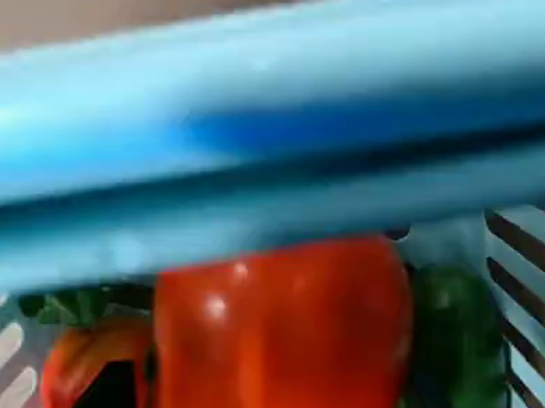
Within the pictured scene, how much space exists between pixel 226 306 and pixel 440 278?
0.079 metres

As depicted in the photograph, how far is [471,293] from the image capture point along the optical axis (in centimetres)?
16.7

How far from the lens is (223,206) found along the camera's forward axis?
0.109ft

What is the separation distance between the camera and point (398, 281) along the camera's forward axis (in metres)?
0.137

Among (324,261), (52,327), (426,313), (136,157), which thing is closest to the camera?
(136,157)

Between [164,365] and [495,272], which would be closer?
[164,365]

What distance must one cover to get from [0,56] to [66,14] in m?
0.026

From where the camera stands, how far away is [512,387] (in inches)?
6.77

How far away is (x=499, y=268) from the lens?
0.538 feet

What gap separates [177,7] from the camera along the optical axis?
0.563 ft

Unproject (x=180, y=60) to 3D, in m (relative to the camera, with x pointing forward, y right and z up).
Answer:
(0.028, -0.005, 0.007)

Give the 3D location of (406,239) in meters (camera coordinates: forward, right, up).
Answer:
(0.189, 0.047, -0.012)

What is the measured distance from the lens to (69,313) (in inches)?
6.97

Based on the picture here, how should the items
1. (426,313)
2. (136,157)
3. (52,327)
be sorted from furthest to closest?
(52,327) → (426,313) → (136,157)

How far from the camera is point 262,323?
0.391ft

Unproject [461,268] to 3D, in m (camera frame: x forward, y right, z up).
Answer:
(0.173, 0.061, -0.021)

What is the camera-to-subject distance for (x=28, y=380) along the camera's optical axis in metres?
0.185

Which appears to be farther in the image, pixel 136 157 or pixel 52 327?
pixel 52 327

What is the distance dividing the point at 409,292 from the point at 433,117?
0.394 ft

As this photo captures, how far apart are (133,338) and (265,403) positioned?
0.069 m

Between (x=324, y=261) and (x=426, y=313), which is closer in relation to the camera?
(x=324, y=261)

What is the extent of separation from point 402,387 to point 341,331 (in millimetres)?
30

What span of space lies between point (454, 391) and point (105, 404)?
0.101 metres
